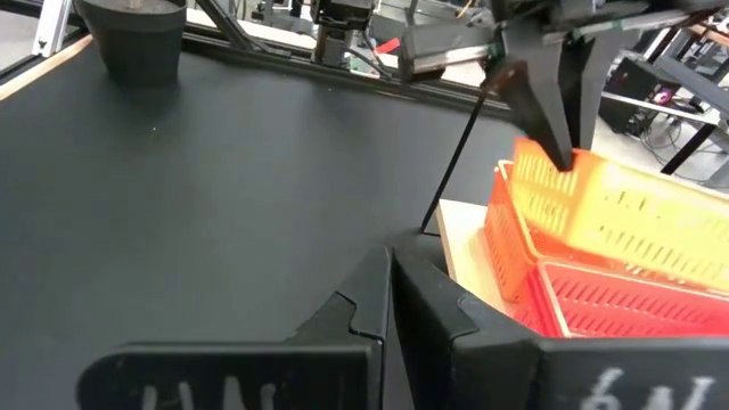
Relative to pixel (x=352, y=246), how far back does pixel (x=82, y=71) sit?
Answer: 12 centimetres
Give me the range from the camera to pixel (x=220, y=201).
Answer: 36 centimetres
What's the depth to pixel (x=456, y=212)?
Answer: 36 centimetres
Which of pixel (x=696, y=196) and pixel (x=58, y=303) is the camera farther from?
Answer: pixel (x=58, y=303)
What's the distance from my viewpoint to pixel (x=174, y=82)?
Answer: 50 centimetres
